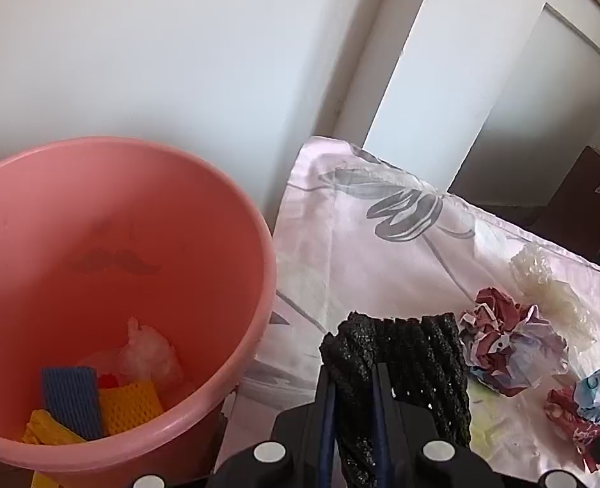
(1) distance from camera to the point at (141, 346)?
Solution: 33.8 cm
(2) Distance between the point at (458, 401) and the point at (118, 29) please
Solution: 60.2 cm
(3) How far is the point at (119, 195) from the point at (141, 346)?
Solution: 14.2 cm
(4) Range to the point at (458, 401)?
Solution: 12.8 cm
(5) closest to cam between the point at (63, 205) and the point at (118, 29)?
Solution: the point at (63, 205)
